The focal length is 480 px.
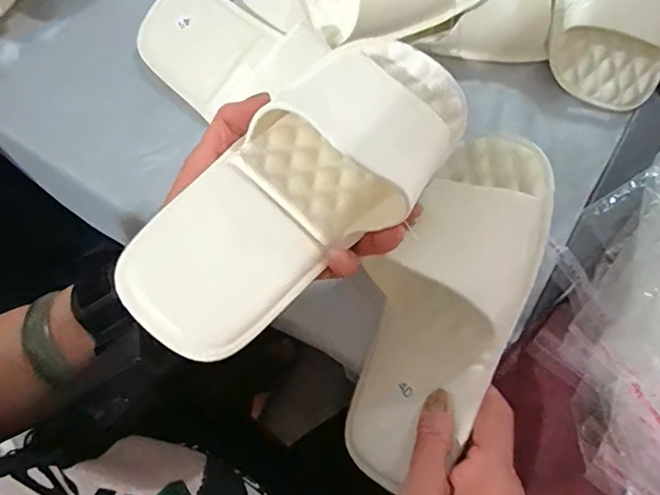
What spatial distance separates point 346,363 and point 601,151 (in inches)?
10.49

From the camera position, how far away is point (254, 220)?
0.264 meters

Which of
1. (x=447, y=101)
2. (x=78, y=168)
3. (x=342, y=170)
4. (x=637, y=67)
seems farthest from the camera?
(x=78, y=168)

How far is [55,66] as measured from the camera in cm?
42.1

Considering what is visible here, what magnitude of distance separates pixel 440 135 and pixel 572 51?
0.189m

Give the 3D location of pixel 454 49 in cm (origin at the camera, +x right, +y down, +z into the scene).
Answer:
(10.5, -16.8, 40.3)

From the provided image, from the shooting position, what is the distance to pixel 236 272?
25.1 cm

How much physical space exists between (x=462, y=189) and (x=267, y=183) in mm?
126

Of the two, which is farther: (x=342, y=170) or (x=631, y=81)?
(x=631, y=81)

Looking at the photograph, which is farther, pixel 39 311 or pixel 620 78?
pixel 620 78

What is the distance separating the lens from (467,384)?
280 millimetres

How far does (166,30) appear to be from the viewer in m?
0.388

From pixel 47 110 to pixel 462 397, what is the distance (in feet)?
1.386

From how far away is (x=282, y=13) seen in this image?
1.287 ft

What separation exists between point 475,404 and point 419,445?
0.138 feet

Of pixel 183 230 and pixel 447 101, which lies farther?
pixel 447 101

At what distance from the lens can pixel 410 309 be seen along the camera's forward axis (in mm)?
322

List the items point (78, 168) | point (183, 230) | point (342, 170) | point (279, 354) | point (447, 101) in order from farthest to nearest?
point (279, 354) > point (78, 168) > point (447, 101) > point (342, 170) > point (183, 230)

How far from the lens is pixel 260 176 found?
271 mm

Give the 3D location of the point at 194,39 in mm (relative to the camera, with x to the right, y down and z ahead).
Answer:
(-109, -167, 383)

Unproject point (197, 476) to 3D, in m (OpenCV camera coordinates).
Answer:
(-0.086, 0.149, 0.308)

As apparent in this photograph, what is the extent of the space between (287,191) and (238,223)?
1.33 inches

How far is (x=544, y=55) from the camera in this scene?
39.4cm
